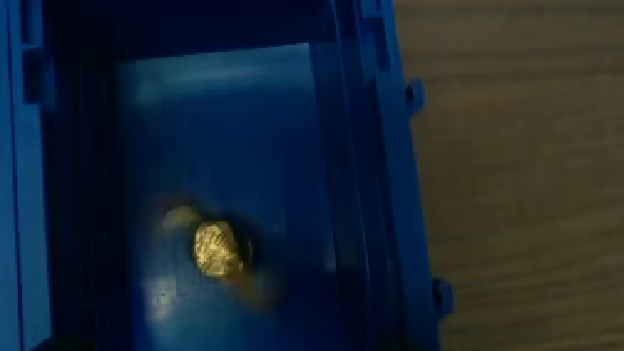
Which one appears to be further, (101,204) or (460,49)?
(460,49)

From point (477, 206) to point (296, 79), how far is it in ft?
0.290

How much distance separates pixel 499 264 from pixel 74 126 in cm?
16.8

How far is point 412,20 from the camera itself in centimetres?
23.7

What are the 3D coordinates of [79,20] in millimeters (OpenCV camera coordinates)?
(-77, -51, 172)

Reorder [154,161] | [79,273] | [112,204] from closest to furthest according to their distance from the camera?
[79,273], [112,204], [154,161]

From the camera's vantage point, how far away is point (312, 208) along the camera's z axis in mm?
216

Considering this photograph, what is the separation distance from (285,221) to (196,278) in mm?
40

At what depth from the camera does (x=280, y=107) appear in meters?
0.219

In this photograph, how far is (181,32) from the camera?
196 millimetres

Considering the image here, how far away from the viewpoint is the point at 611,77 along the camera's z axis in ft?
0.808

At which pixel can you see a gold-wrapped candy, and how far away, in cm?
[219,248], 18.8 cm

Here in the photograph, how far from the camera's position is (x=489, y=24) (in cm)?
24.2

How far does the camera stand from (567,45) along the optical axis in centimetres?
24.6

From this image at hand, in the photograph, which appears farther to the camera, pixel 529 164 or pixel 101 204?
pixel 529 164

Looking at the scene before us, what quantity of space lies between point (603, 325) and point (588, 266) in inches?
0.90

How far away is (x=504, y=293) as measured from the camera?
0.226 m

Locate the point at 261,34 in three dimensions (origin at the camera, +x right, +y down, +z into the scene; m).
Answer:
(-0.020, -0.054, 0.209)
